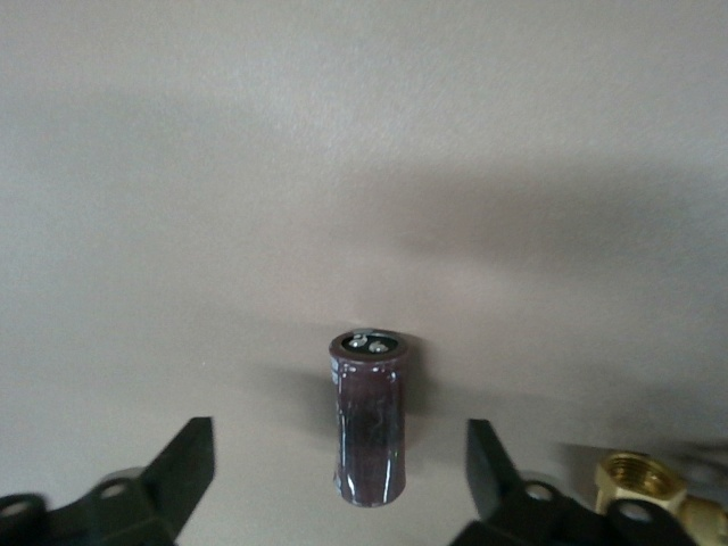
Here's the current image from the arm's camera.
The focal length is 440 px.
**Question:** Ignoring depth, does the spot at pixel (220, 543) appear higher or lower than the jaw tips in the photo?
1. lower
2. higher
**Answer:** 1. lower

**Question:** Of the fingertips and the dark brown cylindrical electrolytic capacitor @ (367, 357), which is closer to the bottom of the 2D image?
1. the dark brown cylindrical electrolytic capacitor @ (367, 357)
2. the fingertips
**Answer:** 2. the fingertips

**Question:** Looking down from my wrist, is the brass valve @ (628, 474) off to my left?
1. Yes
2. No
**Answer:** 2. No

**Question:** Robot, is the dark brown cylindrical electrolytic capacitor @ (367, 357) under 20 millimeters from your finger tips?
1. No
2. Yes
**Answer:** 1. No

